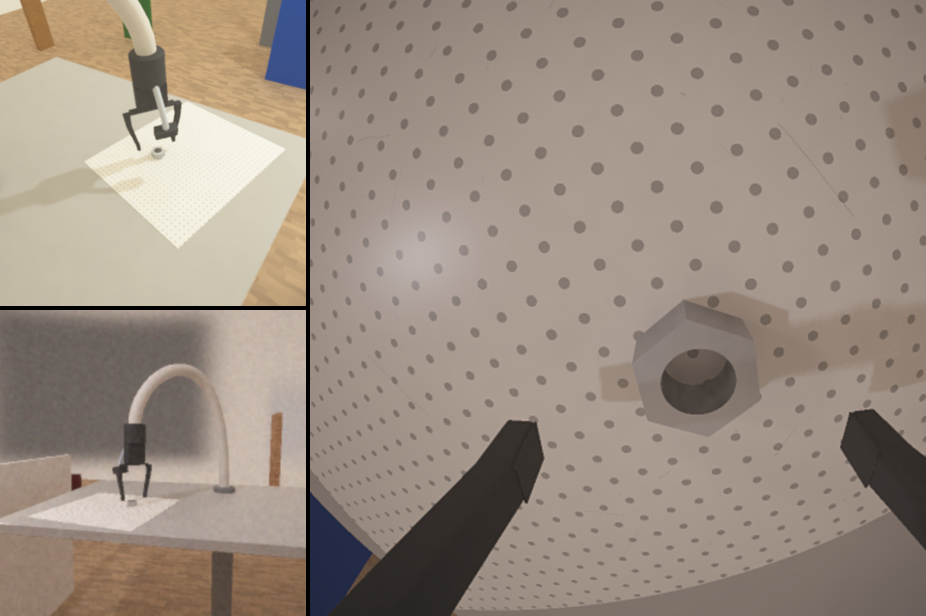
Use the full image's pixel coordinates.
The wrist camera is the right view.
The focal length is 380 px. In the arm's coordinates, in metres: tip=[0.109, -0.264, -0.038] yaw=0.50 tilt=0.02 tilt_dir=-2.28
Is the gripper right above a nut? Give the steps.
Nut: pixel (704, 398)
Going straight down, the gripper lands at: (696, 424)
Offset right in the image ≈ 0.003 m
Offset up in the image ≈ 0.003 m
Image right, in the arm's axes = (cos(yaw), sin(yaw)) = (cos(0.50), sin(0.50)) = (0.878, 0.479)
Image up, in the arm's axes = (-sin(yaw), cos(yaw)) = (-0.479, 0.878)
Move = offset right * image right + offset up * image up = 0.003 * (0.878, 0.479) + 0.003 * (-0.479, 0.878) = (0.001, 0.004) m
Goal = tip + move = (0.109, -0.264) + (0.001, 0.004) = (0.110, -0.260) m
Distance to move = sqrt(0.001^2 + 0.004^2) = 0.004 m
Lined up (within 0.02 m)? 0.004 < 0.02, so yes
